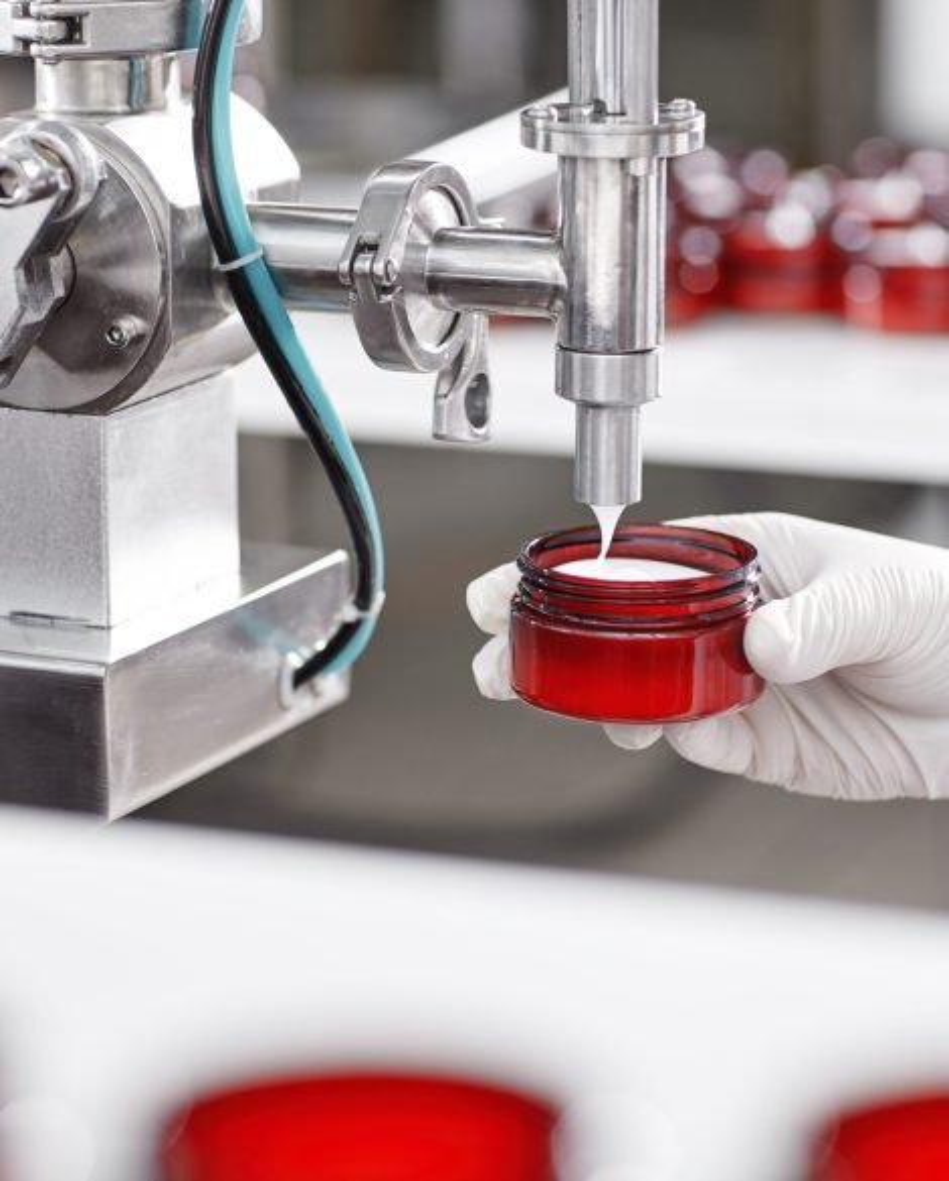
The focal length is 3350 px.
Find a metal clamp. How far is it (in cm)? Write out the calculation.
Position in the image: (612, 132)
Endpoints: (521, 130), (703, 134)
Size in the image = sqrt((703 - 521)^2 + (134 - 130)^2) = 182 px
Real size ≈ 5.1 cm
Distance = focal length * real size / size in the image = 3350 * 5.1 / 182 = 93.9 cm
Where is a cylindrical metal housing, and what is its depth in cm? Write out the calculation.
Position in the image: (612, 255)
Endpoints: (610, 160), (614, 352)
Size in the image = sqrt((614 - 610)^2 + (352 - 160)^2) = 192 px
Real size ≈ 5.5 cm
Distance = focal length * real size / size in the image = 3350 * 5.5 / 192 = 96.0 cm
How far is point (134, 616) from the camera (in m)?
1.017
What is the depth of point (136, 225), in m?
0.964
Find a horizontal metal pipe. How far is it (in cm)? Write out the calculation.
Position in the image: (425, 269)
Endpoints: (263, 249), (562, 281)
Size in the image = sqrt((562 - 263)^2 + (281 - 249)^2) = 301 px
Real size ≈ 8.7 cm
Distance = focal length * real size / size in the image = 3350 * 8.7 / 301 = 96.8 cm
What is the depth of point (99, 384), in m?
0.986
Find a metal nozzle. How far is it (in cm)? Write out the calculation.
Position in the image: (608, 455)
Endpoints: (608, 406), (608, 505)
Size in the image = 505 - 406 = 99 px
Real size ≈ 2.9 cm
Distance = focal length * real size / size in the image = 3350 * 2.9 / 99 = 98.1 cm
